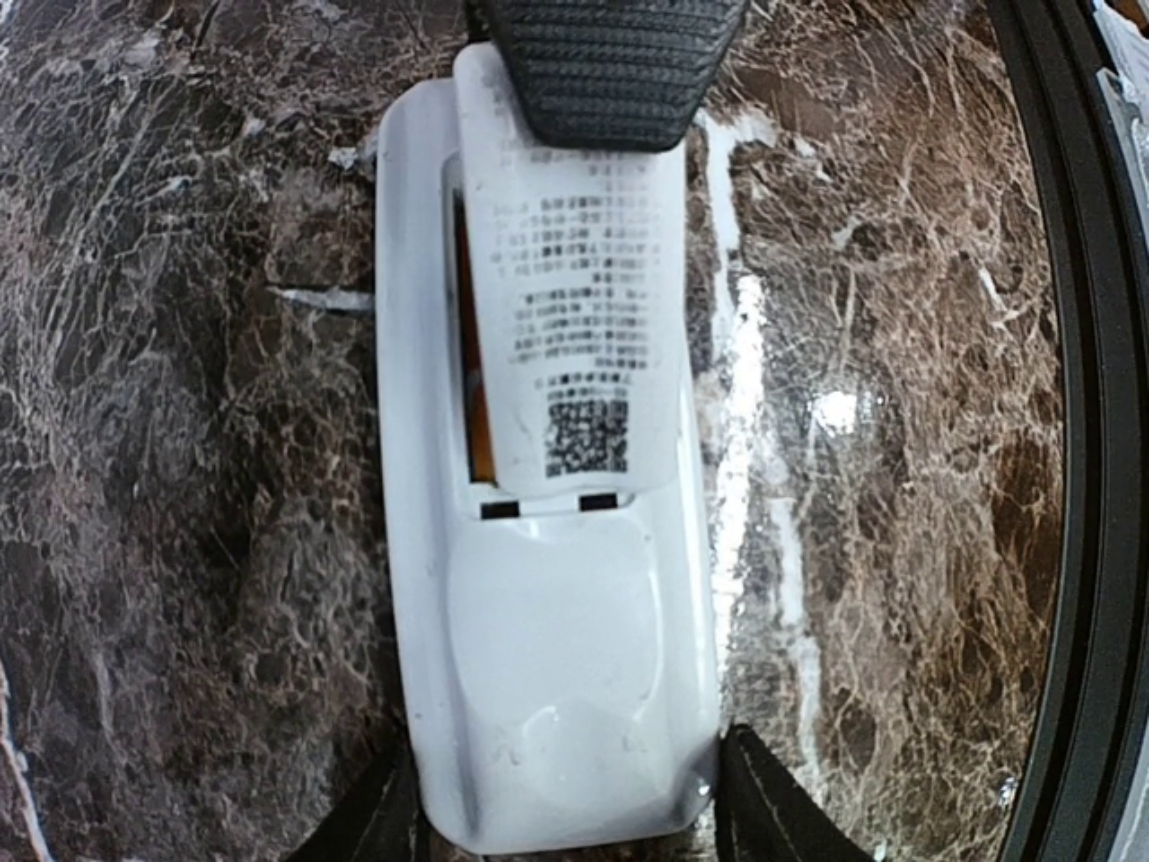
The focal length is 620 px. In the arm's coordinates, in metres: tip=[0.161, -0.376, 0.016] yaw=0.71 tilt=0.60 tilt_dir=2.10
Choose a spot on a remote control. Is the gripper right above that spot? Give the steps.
Remote control: at (557, 683)
Going straight down, the gripper lands at: (573, 760)
Offset right in the image ≈ -0.003 m
Offset up in the image ≈ 0.017 m
Image right, in the arm's axes = (cos(yaw), sin(yaw)) = (cos(0.71), sin(0.71)) = (0.758, 0.652)
Image up, in the arm's axes = (-sin(yaw), cos(yaw)) = (-0.652, 0.758)
Move = offset right × image right + offset up × image up = -0.003 × (0.758, 0.652) + 0.017 × (-0.652, 0.758) = (-0.013, 0.011) m
Goal = tip + move = (0.161, -0.376) + (-0.013, 0.011) = (0.148, -0.365) m
Distance to move = √((-0.013)² + 0.011²) = 0.017 m
Lined up (within 0.02 m)? 0.017 < 0.02, so yes
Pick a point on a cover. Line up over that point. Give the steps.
Cover: at (571, 306)
Going straight down, the gripper lands at: (573, 760)
Offset right in the image ≈ -0.003 m
Offset up in the image ≈ 0.064 m
Image right, in the arm's axes = (cos(yaw), sin(yaw)) = (cos(0.71), sin(0.71)) = (0.758, 0.652)
Image up, in the arm's axes = (-sin(yaw), cos(yaw)) = (-0.652, 0.758)
Move = offset right × image right + offset up × image up = -0.003 × (0.758, 0.652) + 0.064 × (-0.652, 0.758) = (-0.044, 0.047) m
Goal = tip + move = (0.161, -0.376) + (-0.044, 0.047) = (0.117, -0.329) m
Distance to move = √((-0.044)² + 0.047²) = 0.064 m
Lined up already (within 0.02 m)? 0.064 ≥ 0.02, so no
